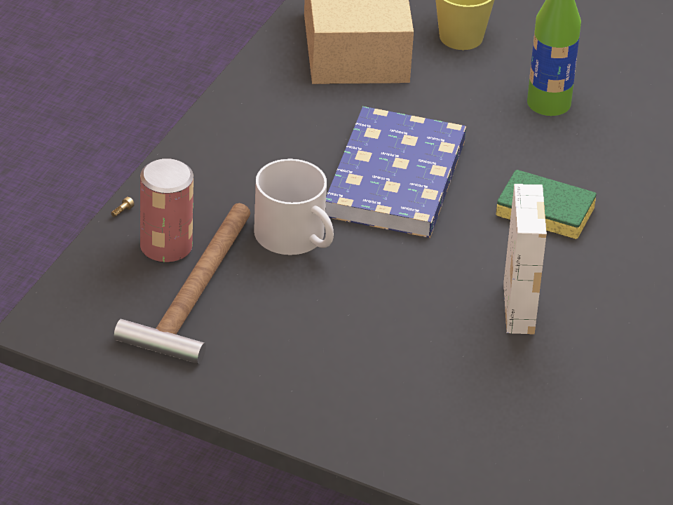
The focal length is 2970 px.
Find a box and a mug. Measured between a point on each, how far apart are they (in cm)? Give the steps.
Box: at (359, 41), depth ≈ 399.3 cm
Mug: at (291, 207), depth ≈ 371.4 cm
Gap in the image plane ≈ 24.5 cm
Depth gap = 399.3 - 371.4 = 27.9 cm
Straight-line distance = √(gap in the image plane² + depth gap²) = √(24.5² + 27.9²) = 37.1 cm
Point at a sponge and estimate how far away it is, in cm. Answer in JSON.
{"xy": [559, 203], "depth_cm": 382.5}
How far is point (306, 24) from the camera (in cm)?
411.2
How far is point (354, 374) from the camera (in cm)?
360.1
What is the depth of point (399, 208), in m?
3.802
